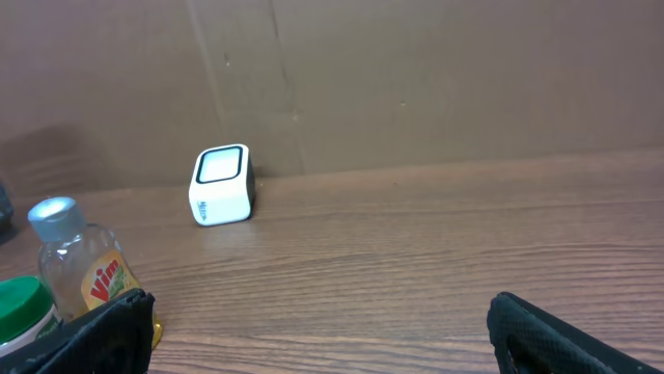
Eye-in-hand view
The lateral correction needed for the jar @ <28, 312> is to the left.
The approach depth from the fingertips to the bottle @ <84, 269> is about 14.2 cm.
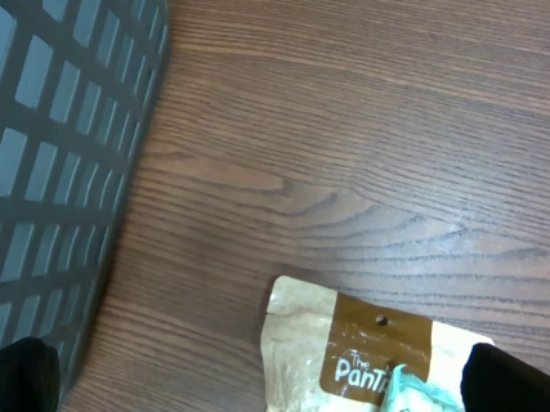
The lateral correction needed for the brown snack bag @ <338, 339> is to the right.
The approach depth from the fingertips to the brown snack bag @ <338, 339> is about 13.7 cm.
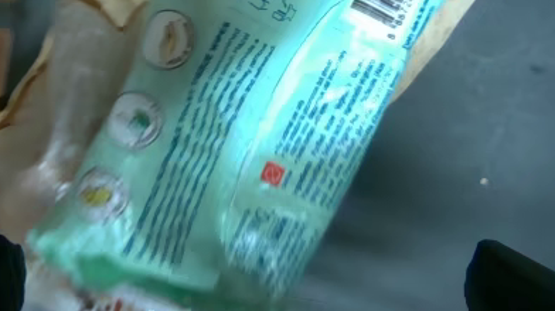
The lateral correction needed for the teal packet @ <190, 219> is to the left.
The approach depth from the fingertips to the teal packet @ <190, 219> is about 2.0 cm.
